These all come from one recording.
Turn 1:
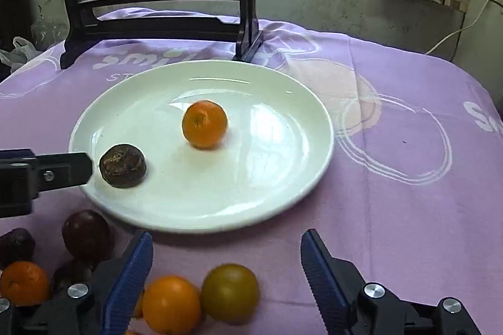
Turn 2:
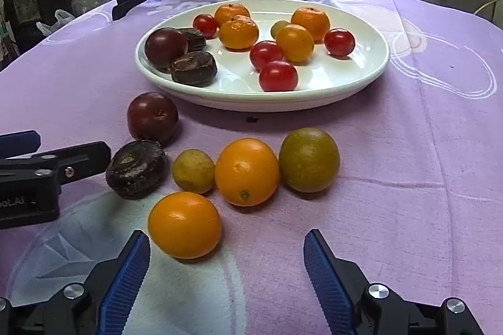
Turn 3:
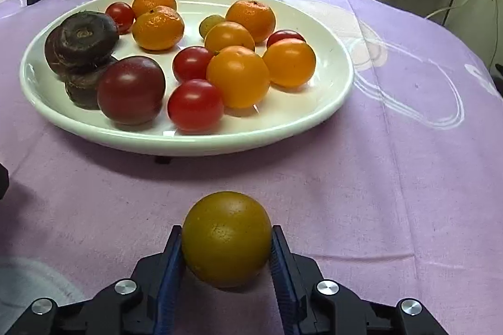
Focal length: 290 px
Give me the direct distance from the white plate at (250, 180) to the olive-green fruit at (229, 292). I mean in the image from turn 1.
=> The distance is about 11.3 centimeters.
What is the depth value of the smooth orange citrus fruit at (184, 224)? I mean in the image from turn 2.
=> The depth is 13.2 centimeters.
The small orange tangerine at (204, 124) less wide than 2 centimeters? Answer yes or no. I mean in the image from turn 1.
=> No.
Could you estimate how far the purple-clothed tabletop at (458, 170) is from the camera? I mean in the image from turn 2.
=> It's roughly 15.8 centimeters from the lens.
